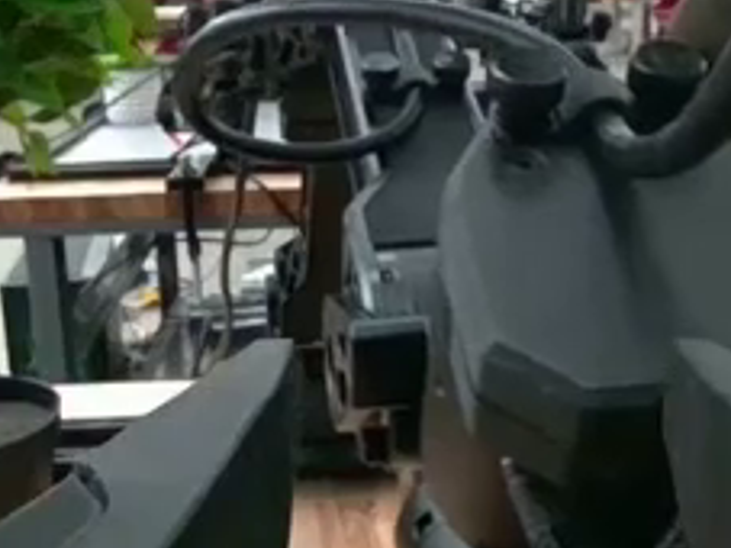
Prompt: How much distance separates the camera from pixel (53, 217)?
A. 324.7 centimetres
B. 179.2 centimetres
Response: B

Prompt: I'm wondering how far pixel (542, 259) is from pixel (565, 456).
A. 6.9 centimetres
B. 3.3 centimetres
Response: B

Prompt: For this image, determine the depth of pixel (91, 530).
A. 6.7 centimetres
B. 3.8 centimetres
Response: A

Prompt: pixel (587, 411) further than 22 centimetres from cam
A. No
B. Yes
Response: A

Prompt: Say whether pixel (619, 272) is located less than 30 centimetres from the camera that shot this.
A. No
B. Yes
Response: B

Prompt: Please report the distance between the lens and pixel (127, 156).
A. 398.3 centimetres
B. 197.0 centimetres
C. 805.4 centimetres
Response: B

